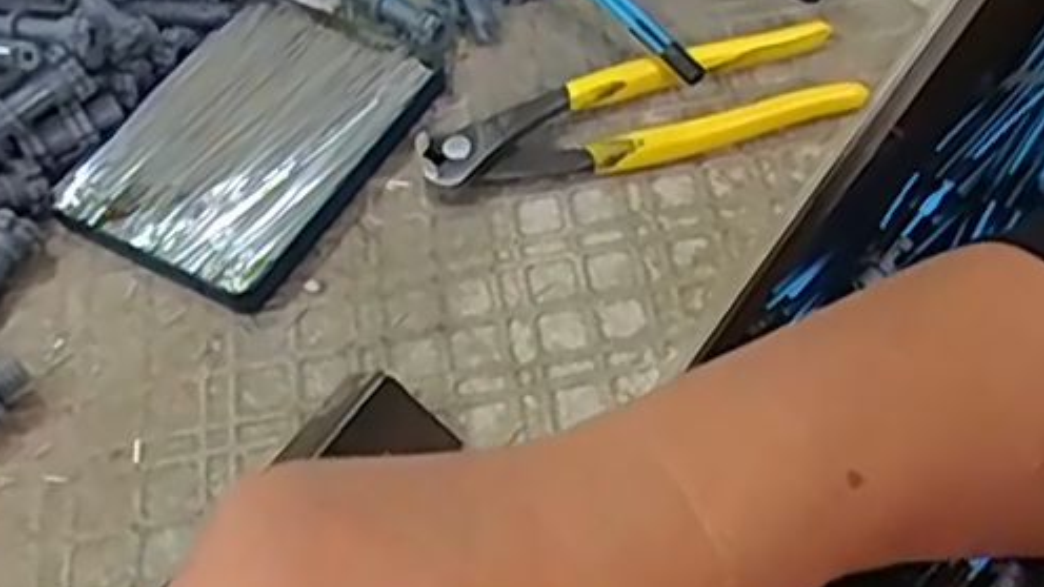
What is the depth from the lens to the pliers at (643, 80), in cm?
44.7
